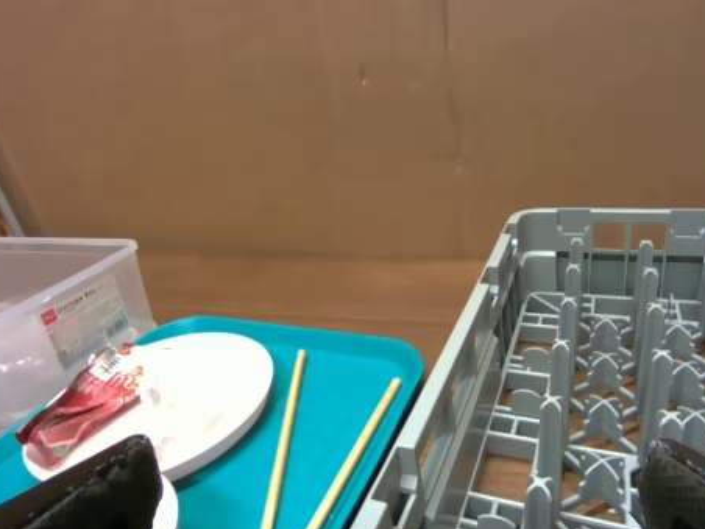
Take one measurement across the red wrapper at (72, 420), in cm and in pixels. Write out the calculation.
Physical size ≈ 9.1 cm
Opposite edges: (41, 451), (129, 367)
Apparent size = √((129 − 41)² + (451 − 367)²) = 122 px
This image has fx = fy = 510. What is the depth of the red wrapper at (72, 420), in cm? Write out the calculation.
Depth = focal length × physical size / apparent size = 510 × 9.1 / 122 = 38.0 cm
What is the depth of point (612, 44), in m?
0.487
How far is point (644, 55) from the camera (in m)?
0.483
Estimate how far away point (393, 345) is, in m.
0.445
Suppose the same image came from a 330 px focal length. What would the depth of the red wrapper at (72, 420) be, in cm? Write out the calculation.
Depth = focal length × physical size / apparent size = 330 × 9.1 / 122 = 24.6 cm
